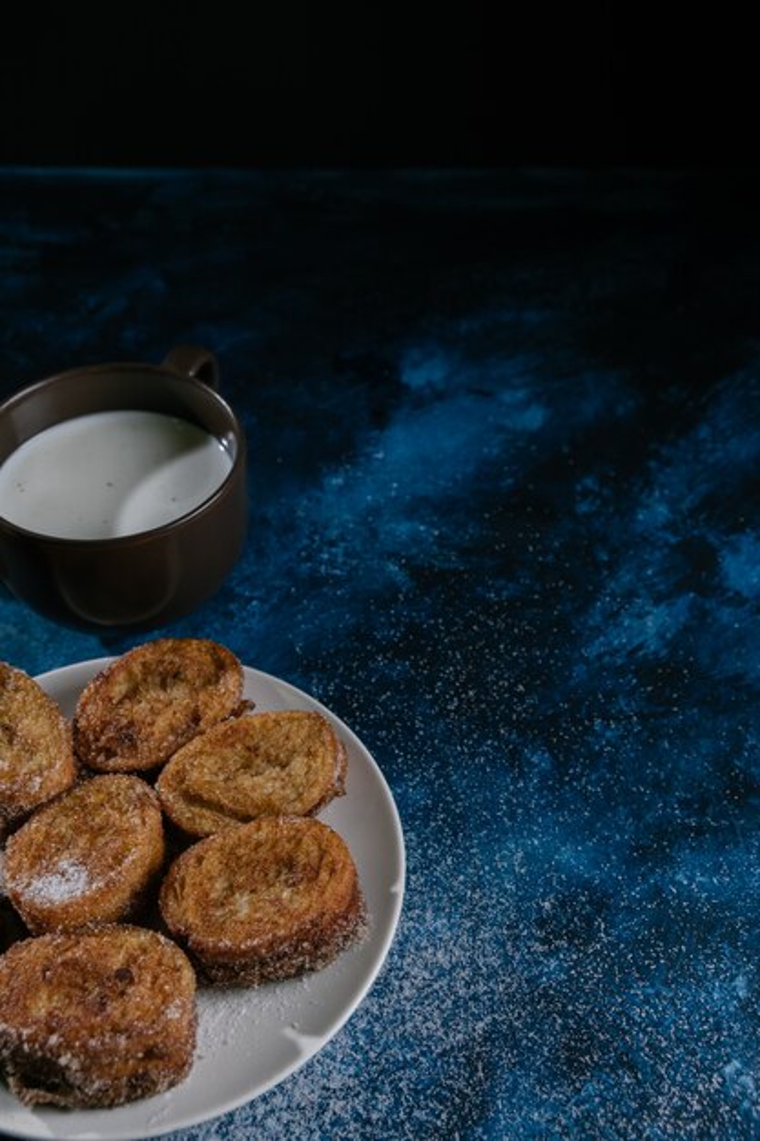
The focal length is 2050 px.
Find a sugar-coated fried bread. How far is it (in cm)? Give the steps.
Pixel: (263, 899)
Edges: (164, 919), (358, 883)
Size in the image = sqrt((358 - 164)^2 + (919 - 883)^2) = 197 px
Actual size: about 7.2 cm
Depth = focal length * actual size / size in the image = 2050 * 7.2 / 197 = 74.9 cm
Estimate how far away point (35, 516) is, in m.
0.86
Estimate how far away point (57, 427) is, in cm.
89.1
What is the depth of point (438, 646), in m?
0.90
